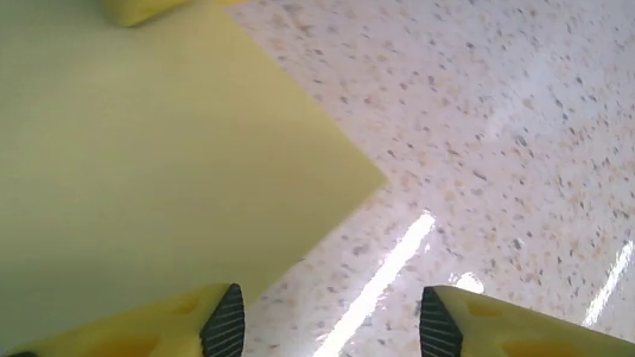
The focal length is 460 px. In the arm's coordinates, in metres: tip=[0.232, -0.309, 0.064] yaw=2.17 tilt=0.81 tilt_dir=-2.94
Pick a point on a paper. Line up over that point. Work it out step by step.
Paper: at (131, 166)
Spot straight below the gripper: (269, 292)
Gap right in the image ≈ -0.042 m
Gap up in the image ≈ 0.035 m
Image right, in the arm's axes = (cos(yaw), sin(yaw)) = (cos(2.17), sin(2.17)) = (-0.564, 0.826)
Image up, in the arm's axes = (-sin(yaw), cos(yaw)) = (-0.826, -0.564)
Move = gap right × image right + gap up × image up = -0.042 × (-0.564, 0.826) + 0.035 × (-0.826, -0.564) = (-0.005, -0.054) m
Target = tip + move = (0.232, -0.309) + (-0.005, -0.054) = (0.227, -0.363) m
Distance to move = √((-0.005)² + (-0.054)²) = 0.054 m
Lined up to begin with (within 0.02 m)? 0.054 ≥ 0.02, so no
